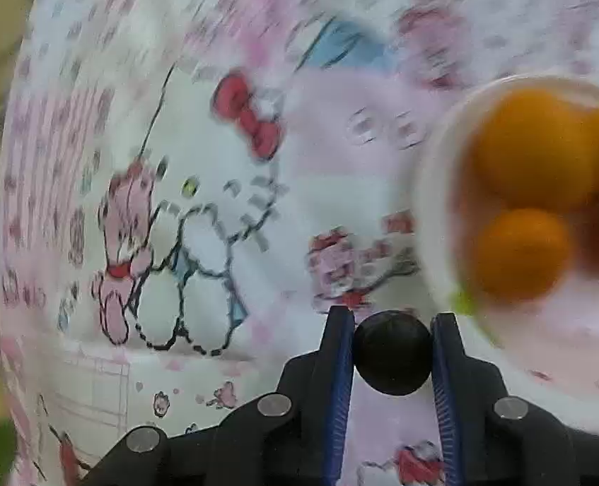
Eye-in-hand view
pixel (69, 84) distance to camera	9.8 inches
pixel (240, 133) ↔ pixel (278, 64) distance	2.0 inches
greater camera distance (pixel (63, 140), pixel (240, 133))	Pixel (63, 140)
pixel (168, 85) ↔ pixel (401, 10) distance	5.7 inches
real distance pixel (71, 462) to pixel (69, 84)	8.8 inches
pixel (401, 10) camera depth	9.2 inches
